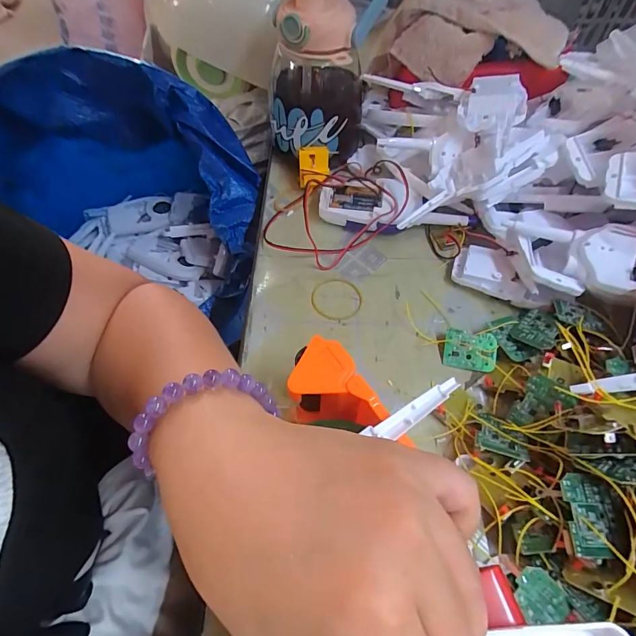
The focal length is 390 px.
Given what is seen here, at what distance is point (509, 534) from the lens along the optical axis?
249 millimetres

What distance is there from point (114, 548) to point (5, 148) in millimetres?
448

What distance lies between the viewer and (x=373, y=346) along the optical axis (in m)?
0.35

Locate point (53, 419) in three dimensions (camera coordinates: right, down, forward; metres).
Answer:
(-0.186, 0.071, 0.275)

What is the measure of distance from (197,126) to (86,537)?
0.42 meters

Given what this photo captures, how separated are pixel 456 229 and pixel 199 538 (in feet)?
1.25

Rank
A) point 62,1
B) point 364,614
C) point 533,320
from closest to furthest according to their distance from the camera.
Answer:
point 364,614
point 533,320
point 62,1

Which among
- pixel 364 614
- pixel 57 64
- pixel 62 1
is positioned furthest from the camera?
pixel 62 1

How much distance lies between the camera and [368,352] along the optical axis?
0.34 m

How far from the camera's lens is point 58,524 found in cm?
25.0

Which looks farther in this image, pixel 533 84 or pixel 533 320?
pixel 533 84

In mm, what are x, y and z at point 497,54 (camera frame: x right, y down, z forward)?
(208, -307, 445)

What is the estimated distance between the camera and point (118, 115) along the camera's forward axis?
1.557ft

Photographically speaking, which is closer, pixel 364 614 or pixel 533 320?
pixel 364 614

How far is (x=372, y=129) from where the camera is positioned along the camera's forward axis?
49.4 centimetres

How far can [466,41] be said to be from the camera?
42.7cm

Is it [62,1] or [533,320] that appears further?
[62,1]

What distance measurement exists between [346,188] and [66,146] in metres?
0.40

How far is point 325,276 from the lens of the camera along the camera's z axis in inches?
15.43

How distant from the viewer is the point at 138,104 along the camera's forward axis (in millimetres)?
453

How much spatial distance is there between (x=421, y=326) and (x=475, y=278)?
0.235 feet

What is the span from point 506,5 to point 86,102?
1.632 ft

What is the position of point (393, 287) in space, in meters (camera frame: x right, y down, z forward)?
(0.075, -0.031, 0.385)
